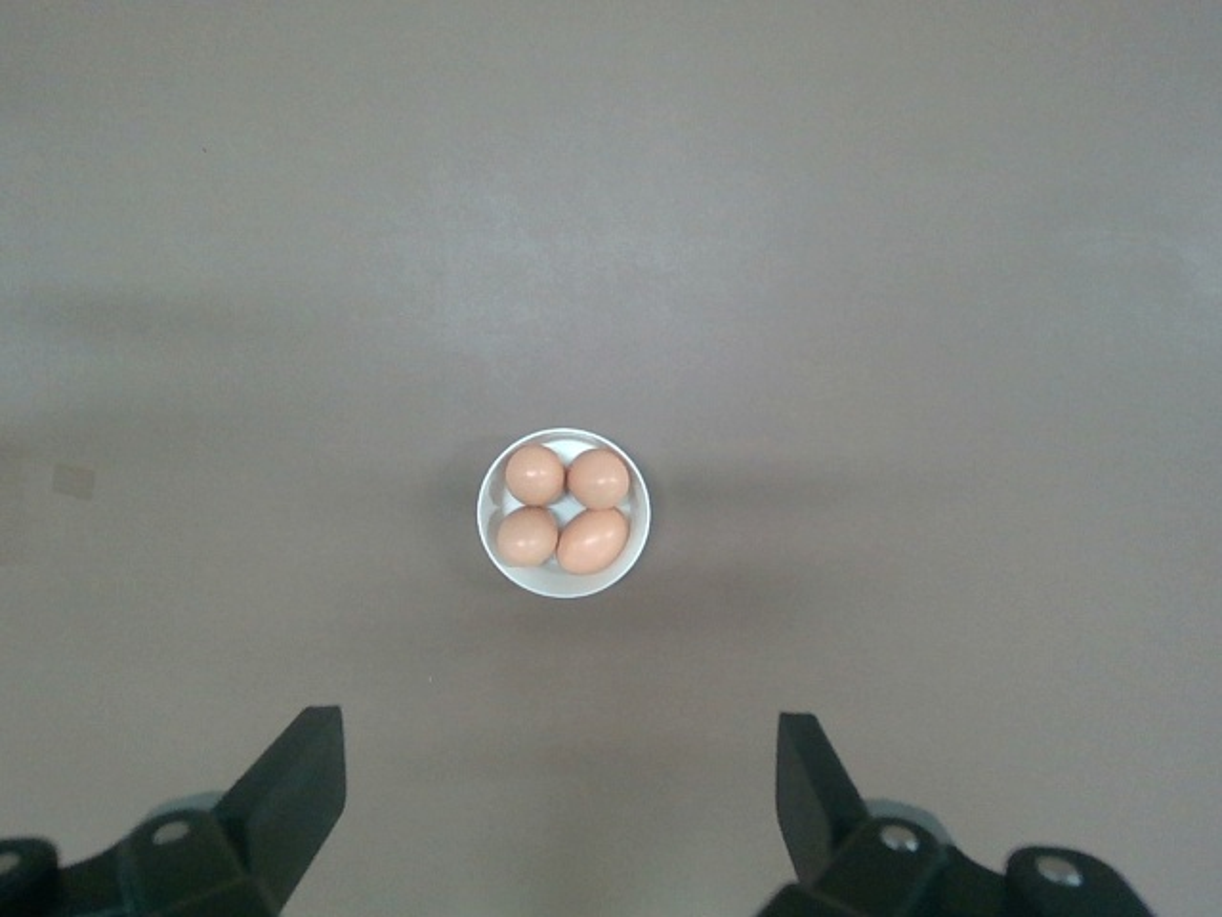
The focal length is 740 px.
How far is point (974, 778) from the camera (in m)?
0.59
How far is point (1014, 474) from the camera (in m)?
0.56
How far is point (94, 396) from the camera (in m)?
0.54
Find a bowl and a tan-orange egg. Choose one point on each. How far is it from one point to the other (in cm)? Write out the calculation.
Bowl: pixel (548, 581), depth ≈ 52.1 cm
Tan-orange egg: pixel (527, 533), depth ≈ 50.7 cm
Gap across the image ≈ 3.7 cm
Depth gap = 52.1 − 50.7 = 1.4 cm
Total distance = √(gap across the image² + depth gap²) = √(3.7² + 1.4²) = 4.0 cm
